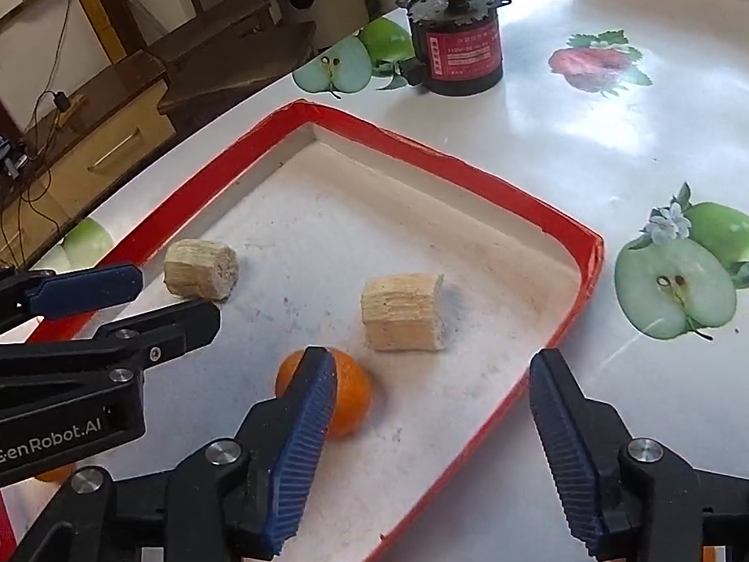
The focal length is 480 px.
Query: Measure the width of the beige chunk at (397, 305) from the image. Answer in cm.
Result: It measures about 3.0 centimeters.
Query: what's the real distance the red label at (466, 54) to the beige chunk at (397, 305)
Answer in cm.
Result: Approximately 17.5 centimeters.
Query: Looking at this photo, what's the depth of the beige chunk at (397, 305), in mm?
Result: It's about 180 millimeters away.
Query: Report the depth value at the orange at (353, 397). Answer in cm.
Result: That's 16.3 centimeters.
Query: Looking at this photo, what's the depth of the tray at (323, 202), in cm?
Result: Maybe 25.8 centimeters.
